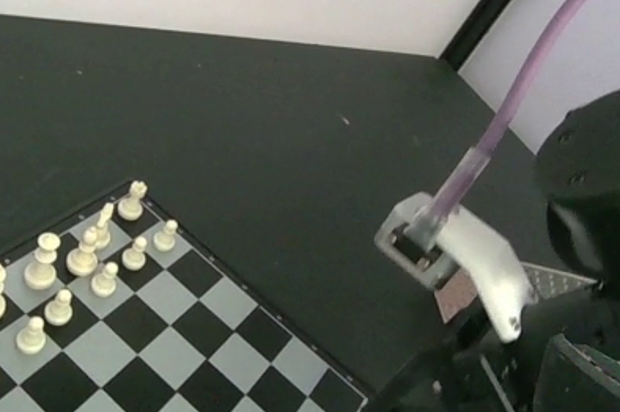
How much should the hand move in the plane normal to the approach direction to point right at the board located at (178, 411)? Left: 4.6 centimetres, down: 21.2 centimetres
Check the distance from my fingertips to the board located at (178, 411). About 28.6 centimetres
